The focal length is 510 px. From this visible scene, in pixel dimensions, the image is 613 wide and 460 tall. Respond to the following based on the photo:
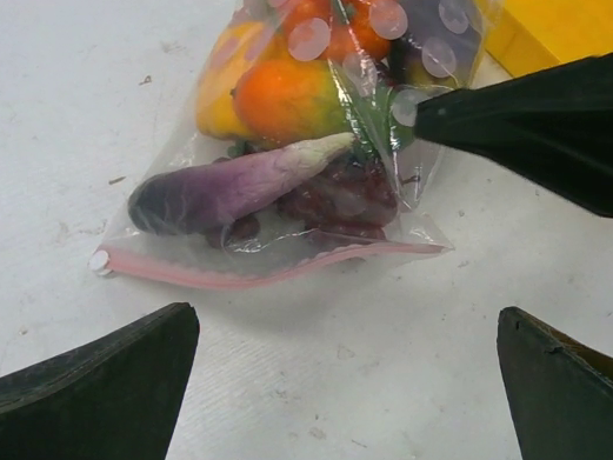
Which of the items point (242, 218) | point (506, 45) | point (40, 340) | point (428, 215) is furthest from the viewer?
point (506, 45)

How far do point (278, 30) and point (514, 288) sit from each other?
0.265 meters

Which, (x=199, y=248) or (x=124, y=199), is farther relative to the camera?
(x=124, y=199)

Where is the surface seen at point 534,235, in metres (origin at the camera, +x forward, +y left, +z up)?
(0.418, -0.196, -0.005)

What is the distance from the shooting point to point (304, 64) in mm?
296

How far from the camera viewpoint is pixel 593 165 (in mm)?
161

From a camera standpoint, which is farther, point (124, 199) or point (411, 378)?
point (124, 199)

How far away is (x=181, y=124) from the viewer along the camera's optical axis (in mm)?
425

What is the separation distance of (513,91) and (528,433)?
100 millimetres

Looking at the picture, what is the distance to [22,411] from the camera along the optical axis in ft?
0.256

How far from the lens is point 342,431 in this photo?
1.143 feet

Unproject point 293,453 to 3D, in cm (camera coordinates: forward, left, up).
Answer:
(34.1, 0.8, -15.2)

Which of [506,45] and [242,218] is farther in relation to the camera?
[506,45]

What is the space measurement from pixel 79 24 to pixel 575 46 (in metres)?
0.464

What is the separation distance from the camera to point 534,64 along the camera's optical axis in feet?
1.453

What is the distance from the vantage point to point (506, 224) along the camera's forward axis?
0.420 meters

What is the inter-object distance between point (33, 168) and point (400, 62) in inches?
11.02

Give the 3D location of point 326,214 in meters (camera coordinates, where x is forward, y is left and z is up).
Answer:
(0.322, -0.014, 0.009)

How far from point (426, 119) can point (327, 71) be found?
132 millimetres

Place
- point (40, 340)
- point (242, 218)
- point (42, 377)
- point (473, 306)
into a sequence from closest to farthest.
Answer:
point (42, 377), point (242, 218), point (40, 340), point (473, 306)

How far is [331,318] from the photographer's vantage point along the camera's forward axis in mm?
378

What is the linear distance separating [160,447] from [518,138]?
141 mm

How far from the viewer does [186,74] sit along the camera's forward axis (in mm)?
445
